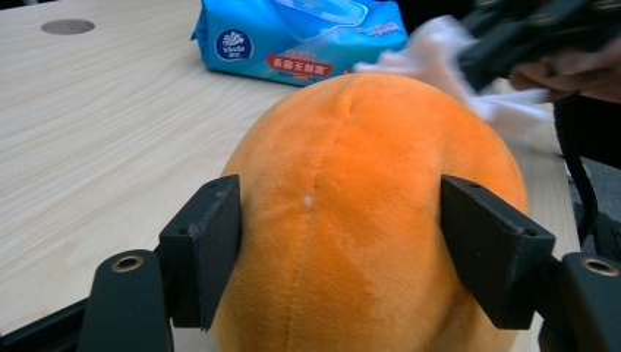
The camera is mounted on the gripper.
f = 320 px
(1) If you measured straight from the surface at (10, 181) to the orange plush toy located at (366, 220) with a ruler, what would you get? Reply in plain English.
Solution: A straight line from the surface at (10, 181) to the orange plush toy located at (366, 220) would be 22.0cm long.
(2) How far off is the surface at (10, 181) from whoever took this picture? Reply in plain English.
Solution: The depth of the surface at (10, 181) is 18.7cm.
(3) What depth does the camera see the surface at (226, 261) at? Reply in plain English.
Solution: The z-distance from the camera to the surface at (226, 261) is 8.0cm.
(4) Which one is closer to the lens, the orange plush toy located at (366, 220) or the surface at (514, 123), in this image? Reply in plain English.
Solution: The orange plush toy located at (366, 220) and the surface at (514, 123) differ in depth, and the closer of them is the orange plush toy located at (366, 220).
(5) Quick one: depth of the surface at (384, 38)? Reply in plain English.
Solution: The scene depth at the surface at (384, 38) is 28.4cm.
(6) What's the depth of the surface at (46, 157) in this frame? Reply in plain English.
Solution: The estimated depth of the surface at (46, 157) from the camera is 20.4cm.
